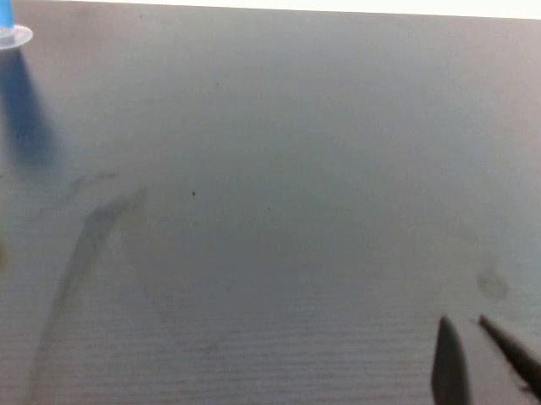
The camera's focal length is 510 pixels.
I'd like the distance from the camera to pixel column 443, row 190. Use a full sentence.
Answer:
The depth at pixel column 443, row 190 is 326 mm.
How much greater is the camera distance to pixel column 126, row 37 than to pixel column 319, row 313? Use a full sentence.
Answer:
Along the optical axis, pixel column 126, row 37 is offset behind pixel column 319, row 313 by 224 mm.
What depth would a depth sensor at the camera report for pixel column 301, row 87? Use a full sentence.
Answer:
From the viewpoint of this photo, pixel column 301, row 87 is 421 mm away.
